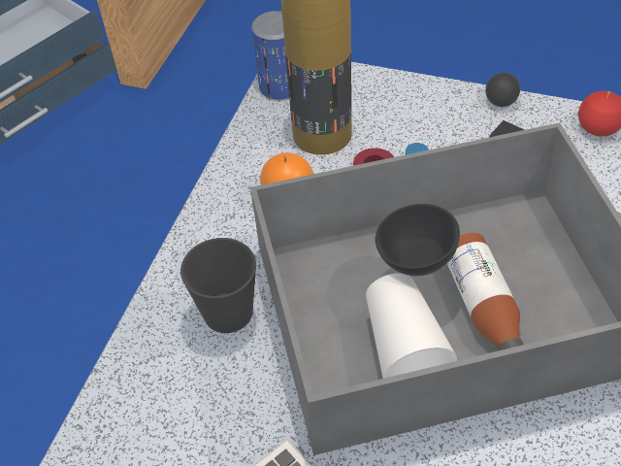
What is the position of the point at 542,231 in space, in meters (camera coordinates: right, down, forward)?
(0.305, -0.002, 1.098)

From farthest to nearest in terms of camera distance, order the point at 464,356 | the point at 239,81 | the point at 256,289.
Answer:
the point at 239,81 > the point at 256,289 > the point at 464,356

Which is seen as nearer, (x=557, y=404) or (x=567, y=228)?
(x=557, y=404)

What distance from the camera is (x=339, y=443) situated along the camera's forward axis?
90.9 cm

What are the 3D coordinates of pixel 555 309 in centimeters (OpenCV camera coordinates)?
(29.8, 9.3, 102.0)

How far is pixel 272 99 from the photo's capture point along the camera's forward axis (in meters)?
1.294

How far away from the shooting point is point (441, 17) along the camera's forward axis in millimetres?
2464

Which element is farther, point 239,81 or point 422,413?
point 239,81

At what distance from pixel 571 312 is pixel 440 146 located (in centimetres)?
32.2

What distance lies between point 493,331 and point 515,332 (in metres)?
0.025

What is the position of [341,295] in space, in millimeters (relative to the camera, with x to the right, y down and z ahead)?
(38, 78, 1048)

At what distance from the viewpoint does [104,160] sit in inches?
84.62

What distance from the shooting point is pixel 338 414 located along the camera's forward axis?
85.8 centimetres

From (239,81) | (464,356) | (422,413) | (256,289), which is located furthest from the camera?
(239,81)

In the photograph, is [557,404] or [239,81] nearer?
[557,404]

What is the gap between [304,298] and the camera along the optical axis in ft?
3.438

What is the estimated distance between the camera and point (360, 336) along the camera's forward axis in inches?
39.71

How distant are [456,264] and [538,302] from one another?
0.112 metres

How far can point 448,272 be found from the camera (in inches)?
41.86

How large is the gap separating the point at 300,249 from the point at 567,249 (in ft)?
1.128

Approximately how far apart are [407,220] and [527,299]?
0.178 m

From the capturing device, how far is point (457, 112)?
49.45 inches

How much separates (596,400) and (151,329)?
529mm
